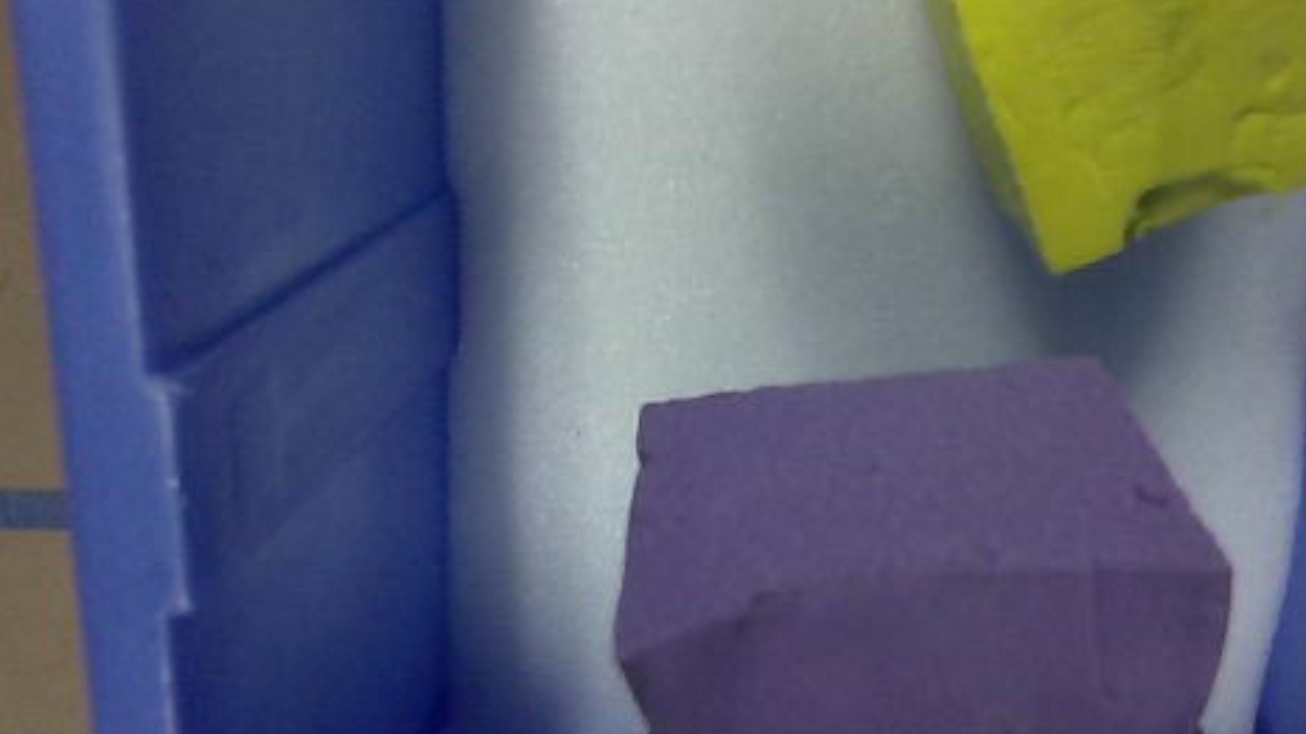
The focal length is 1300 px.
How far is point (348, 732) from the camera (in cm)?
21.7
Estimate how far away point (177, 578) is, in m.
0.155
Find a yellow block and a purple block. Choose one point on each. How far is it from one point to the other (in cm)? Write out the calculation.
Yellow block: pixel (1175, 7), depth ≈ 17.7 cm
Purple block: pixel (926, 603), depth ≈ 11.5 cm
Offset in the image plane ≈ 7.7 cm
Depth offset = 17.7 − 11.5 = 6.2 cm
Distance = √(offset in the image plane² + depth offset²) = √(7.7² + 6.2²) = 9.9 cm
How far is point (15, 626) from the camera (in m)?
0.305
